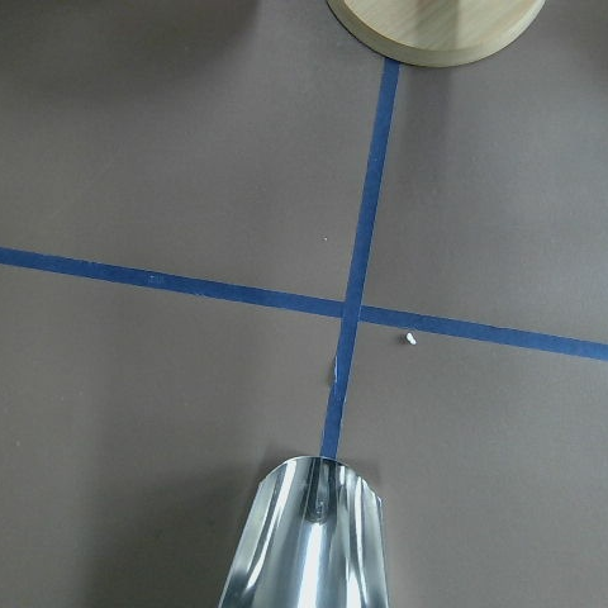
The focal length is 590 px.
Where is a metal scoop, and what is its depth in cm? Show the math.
Pixel: (309, 551)
Edge pixels: (243, 532), (381, 532)
Apparent size = 381 − 243 = 138 px
Physical size ≈ 8.0 cm
Distance = focal length × physical size / apparent size = 590 × 8.0 / 138 = 34.2 cm
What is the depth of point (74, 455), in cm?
35.0
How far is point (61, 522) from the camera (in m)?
0.348
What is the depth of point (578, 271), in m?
0.359
